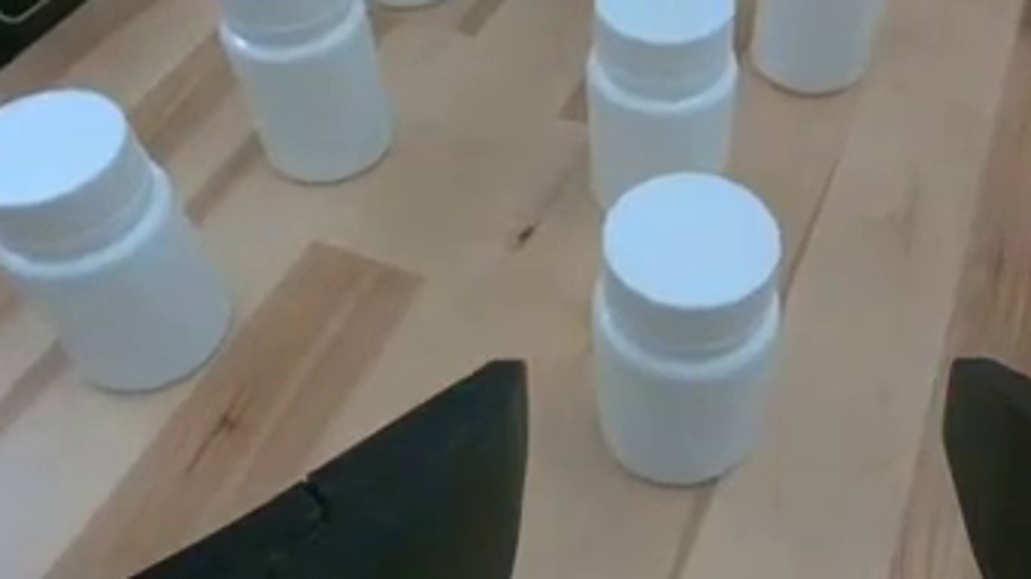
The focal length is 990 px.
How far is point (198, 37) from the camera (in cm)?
34.4
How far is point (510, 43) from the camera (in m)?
0.345
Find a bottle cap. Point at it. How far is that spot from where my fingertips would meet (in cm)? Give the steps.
Where the fingertips would meet: pixel (739, 396), depth: about 10.9 cm
Bottle cap: pixel (53, 171), depth: about 20.6 cm
Forward = object depth - fingertip depth = 20.6 - 10.9 = 9.7 cm
Right of the fingertips: about -13.5 cm
Down from the fingertips: about -3.1 cm
Distance = sqrt(forward^2 + right^2 + down^2) = sqrt(9.7^2 + (-13.5)^2 + (-3.1)^2) = 16.9 cm
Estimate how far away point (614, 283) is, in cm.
19.4
